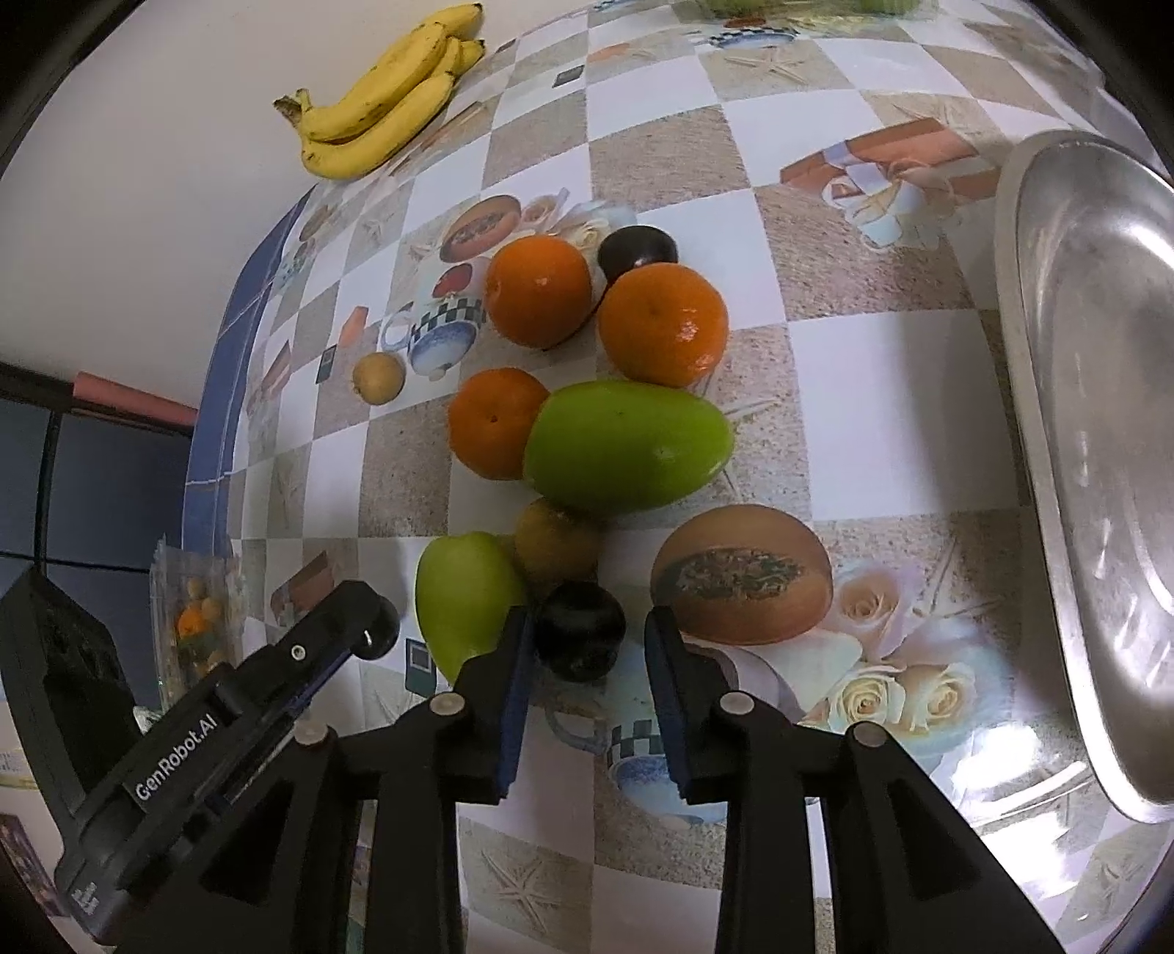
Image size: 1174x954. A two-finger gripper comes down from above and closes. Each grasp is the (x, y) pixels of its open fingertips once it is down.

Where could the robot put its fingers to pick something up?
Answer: [[371, 426], [406, 338]]

